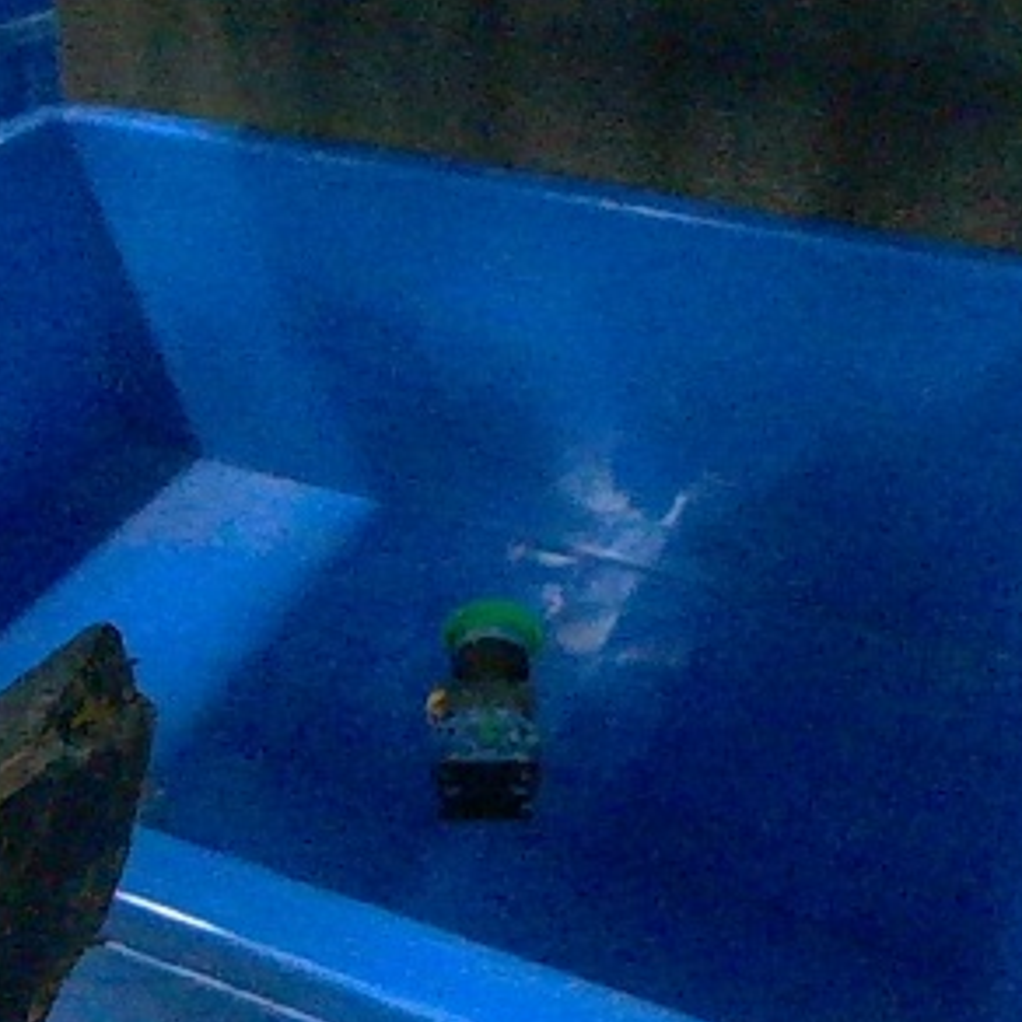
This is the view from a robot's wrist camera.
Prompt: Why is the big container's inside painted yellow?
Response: The inside of the container is blue, not yellow.

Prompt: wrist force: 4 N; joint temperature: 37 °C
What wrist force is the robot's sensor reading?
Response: The wrist force reading is 4 N.

Prompt: From this vantage point, how far off is the thing located at (484, 701), in cm?
Response: 48.8 cm.

Prompt: Does the thing located at (484, 701) measure wider than 2 cm across? Return a boolean.
Response: True

Prompt: real length of the thing located at (484, 701), in cm?
Response: 8.0 cm.

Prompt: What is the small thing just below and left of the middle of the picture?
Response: A small dark object with a green round top

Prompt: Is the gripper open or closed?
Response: It looks open, with nothing held between its visible parts, though only part of it may be in view.

